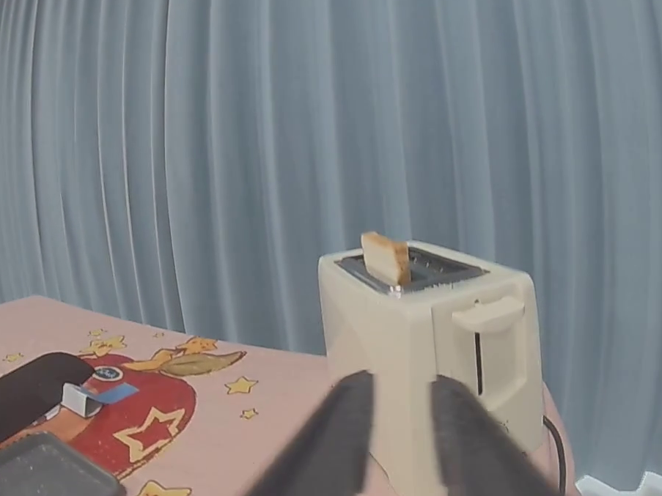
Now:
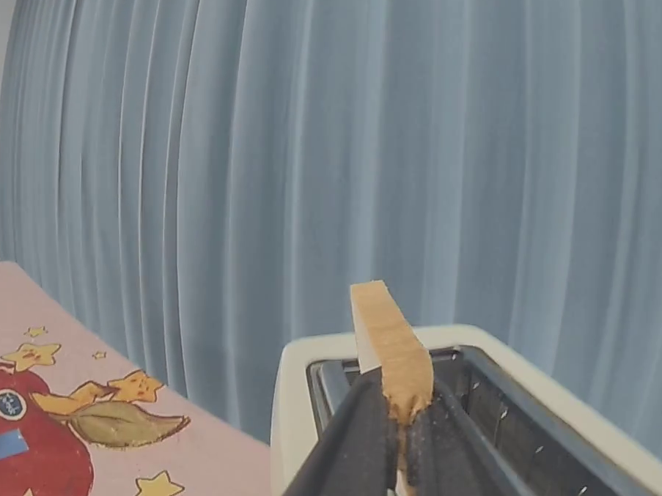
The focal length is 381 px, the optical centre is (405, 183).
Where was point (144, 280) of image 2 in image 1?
[143, 298]
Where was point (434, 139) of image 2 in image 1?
[381, 142]
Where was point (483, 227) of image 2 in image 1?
[427, 204]
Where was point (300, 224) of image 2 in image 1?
[283, 224]
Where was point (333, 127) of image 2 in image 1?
[300, 142]
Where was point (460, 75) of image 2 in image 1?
[395, 90]
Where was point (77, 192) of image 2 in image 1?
[60, 230]
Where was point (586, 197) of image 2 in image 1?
[500, 171]
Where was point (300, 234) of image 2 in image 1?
[284, 231]
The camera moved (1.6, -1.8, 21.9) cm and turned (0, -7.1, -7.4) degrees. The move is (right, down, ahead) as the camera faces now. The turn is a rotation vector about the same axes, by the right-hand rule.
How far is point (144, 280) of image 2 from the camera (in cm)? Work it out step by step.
Match in image 1: (143, 298)
Lens distortion: too large to triangulate
Depth by eye: about 113.3 cm
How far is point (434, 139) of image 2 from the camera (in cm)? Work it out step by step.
Match in image 1: (381, 142)
Lens distortion: small
Without the rotation = (381, 142) rotated by (0, 7.1, 7.4) degrees = (434, 142)
Shift in y = 142 - 139 = 3 px, too small to triangulate
Depth by eye: about 74.8 cm
